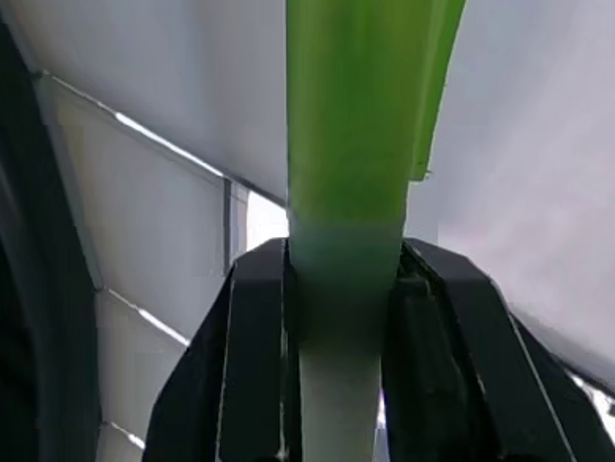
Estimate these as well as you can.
- Distance of the green highlighter at (x=356, y=106) from the lens? Answer in a sentence.
- Seen from the camera, the green highlighter at (x=356, y=106) lies at a depth of 7.1 cm.
- the depth at the surface at (x=305, y=238)? Answer in a sentence.
- The camera's distance to the surface at (x=305, y=238) comes out to 8.1 cm.
- Quick sanity check: the surface at (x=267, y=296) more than 4 cm out from the camera?
- Yes.
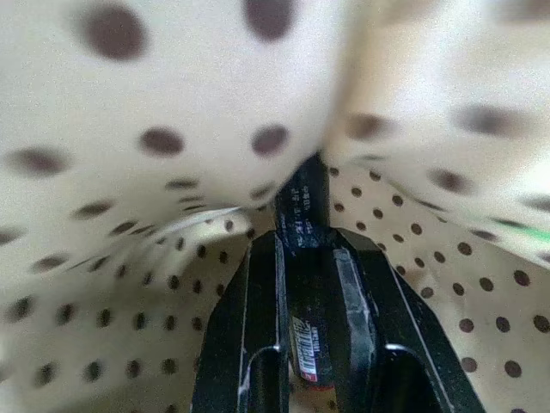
- Distance of the slim black marker at (x=302, y=216) from the lens? Answer in a sentence.
- Seen from the camera, the slim black marker at (x=302, y=216) lies at a depth of 8.5 cm.
- the depth at the surface at (x=96, y=243)? Answer in a sentence.
- The camera's distance to the surface at (x=96, y=243) comes out to 7.2 cm.
- Quick sanity check: the surface at (x=453, y=179) more than 5 cm out from the camera?
- Yes.
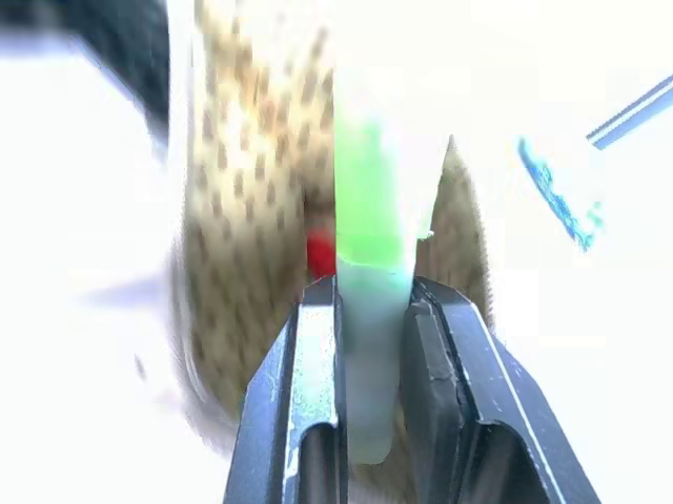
- Distance of the surface at (x=400, y=310) from the lens? Answer in a sentence.
- Seen from the camera, the surface at (x=400, y=310) lies at a depth of 8.1 cm.
- the depth at the surface at (x=395, y=86)? Answer in a sentence.
- The camera's distance to the surface at (x=395, y=86) comes out to 6.7 cm.
- Quick sanity check: the surface at (x=318, y=286) more than 5 cm out from the camera?
- Yes.
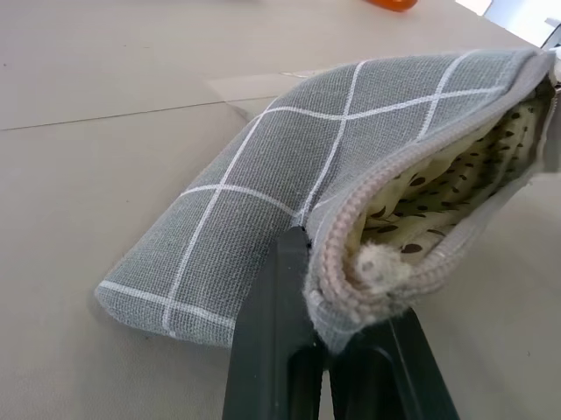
- Distance of the grey plaid pouch at (x=289, y=184) from the lens? Answer in a sentence.
- Seen from the camera, the grey plaid pouch at (x=289, y=184) lies at a depth of 11.1 cm.
- the depth at the surface at (x=516, y=306)? Answer in a sentence.
- The camera's distance to the surface at (x=516, y=306) comes out to 15.6 cm.
- Quick sanity check: the surface at (x=208, y=123) more than 10 cm out from the camera?
- Yes.
